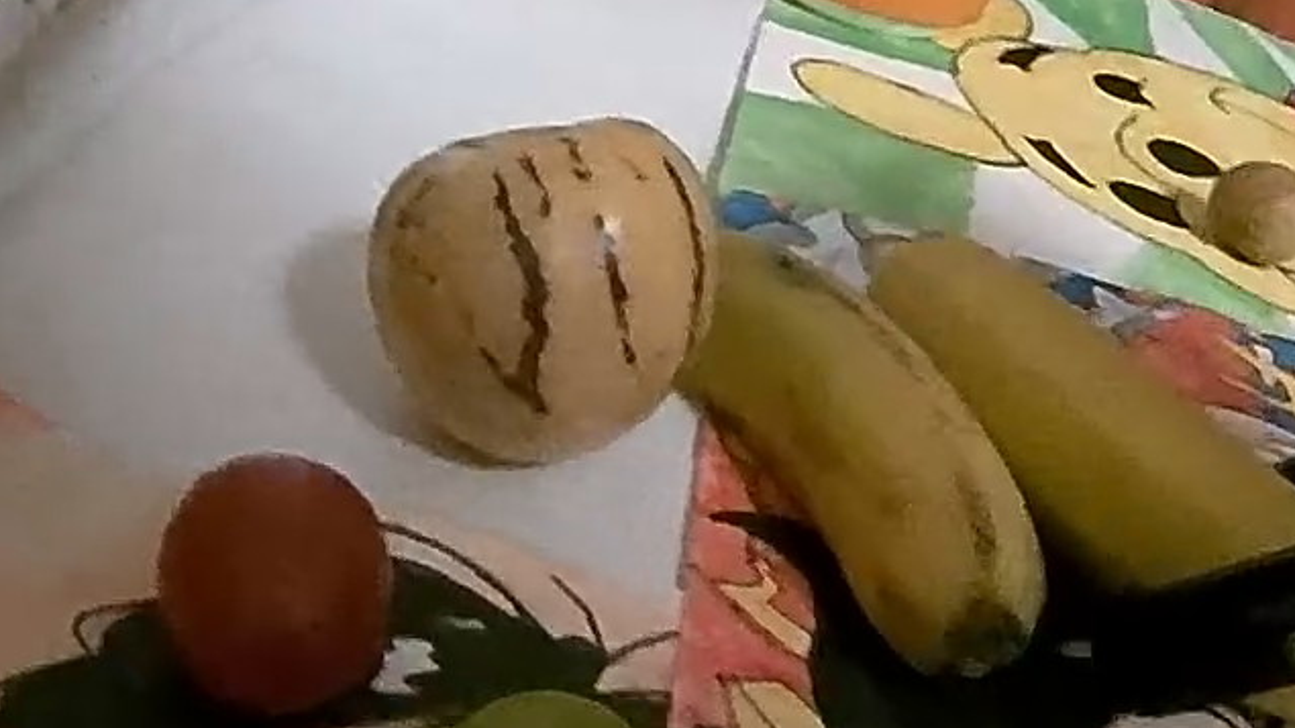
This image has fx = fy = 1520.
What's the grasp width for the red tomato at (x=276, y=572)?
2.8 cm
